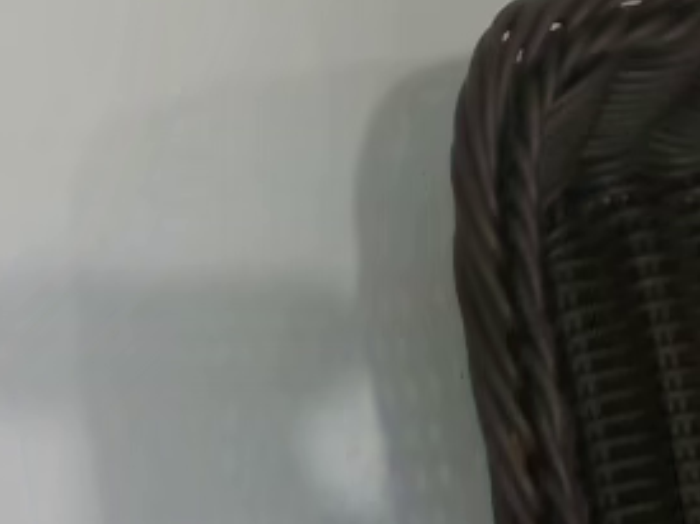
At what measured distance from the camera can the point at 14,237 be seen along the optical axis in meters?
0.378

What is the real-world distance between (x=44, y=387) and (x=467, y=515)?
105 millimetres

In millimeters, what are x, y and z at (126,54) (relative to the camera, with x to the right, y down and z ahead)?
(-52, -49, 385)

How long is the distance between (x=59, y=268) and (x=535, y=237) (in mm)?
134

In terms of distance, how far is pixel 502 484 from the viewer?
11.26 inches

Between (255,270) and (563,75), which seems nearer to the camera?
(563,75)

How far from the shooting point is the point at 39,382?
375 mm

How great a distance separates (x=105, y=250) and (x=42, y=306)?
2.0cm

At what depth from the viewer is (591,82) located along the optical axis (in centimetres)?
30.9

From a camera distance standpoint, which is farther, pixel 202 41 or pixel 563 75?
pixel 202 41

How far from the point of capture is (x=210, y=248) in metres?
0.382

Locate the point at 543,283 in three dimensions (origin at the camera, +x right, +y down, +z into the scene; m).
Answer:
(0.036, 0.004, 0.291)

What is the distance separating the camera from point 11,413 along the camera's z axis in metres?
0.373

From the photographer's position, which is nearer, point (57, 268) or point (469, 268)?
point (469, 268)

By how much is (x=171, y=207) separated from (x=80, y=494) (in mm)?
72

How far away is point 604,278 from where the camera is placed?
14.82 inches

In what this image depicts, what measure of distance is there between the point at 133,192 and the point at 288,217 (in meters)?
0.037

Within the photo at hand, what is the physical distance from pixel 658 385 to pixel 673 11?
0.362 feet

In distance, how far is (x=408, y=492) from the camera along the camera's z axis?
38.0cm

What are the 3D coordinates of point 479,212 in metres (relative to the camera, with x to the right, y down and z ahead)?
(0.024, -0.009, 0.290)

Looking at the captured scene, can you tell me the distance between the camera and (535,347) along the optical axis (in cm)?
28.8
